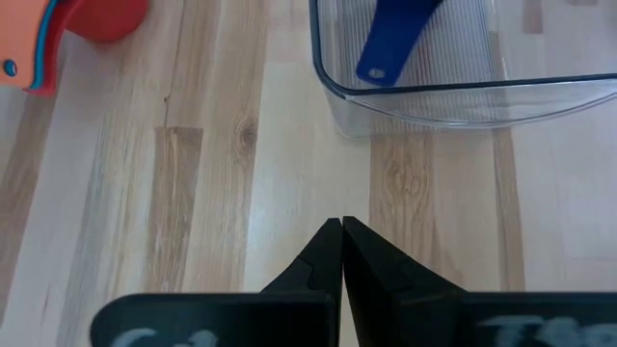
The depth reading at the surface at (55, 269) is 23.2 centimetres.
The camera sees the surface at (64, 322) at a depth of 22.3 centimetres.
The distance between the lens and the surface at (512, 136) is 23.1 centimetres.
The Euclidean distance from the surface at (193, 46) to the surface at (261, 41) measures 5.9 centimetres.
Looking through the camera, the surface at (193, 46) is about 26.3 centimetres away.
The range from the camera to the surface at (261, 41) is 26.0 centimetres.
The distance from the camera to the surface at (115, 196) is 24.0 centimetres.
